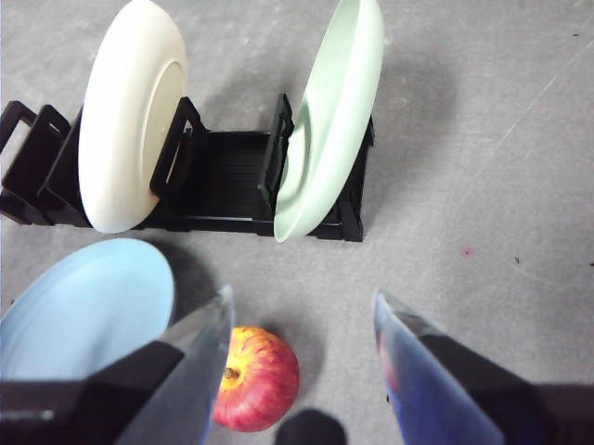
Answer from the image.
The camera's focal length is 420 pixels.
Is the cream-white plate near (x=131, y=121) more distant from the camera than 400mm? (yes/no)
no
From this vantage point, how far off is the spot at pixel (x=469, y=80)?
419mm
Estimate how far the spot at pixel (x=75, y=283) lies from the cream-white plate near (x=131, y=121) in the physical scene.
213mm
